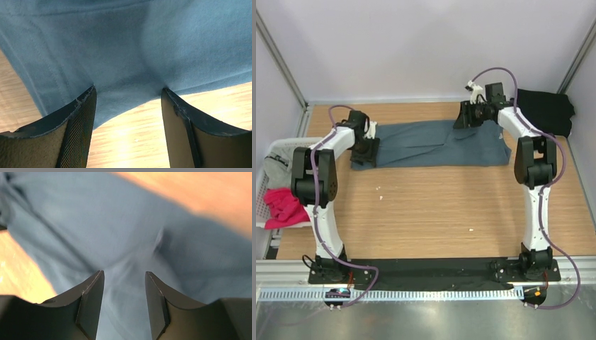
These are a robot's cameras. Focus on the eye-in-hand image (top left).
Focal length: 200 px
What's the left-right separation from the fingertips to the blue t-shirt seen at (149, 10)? Right by 1.3 centimeters
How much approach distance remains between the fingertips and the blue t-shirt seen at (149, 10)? About 2.2 centimeters
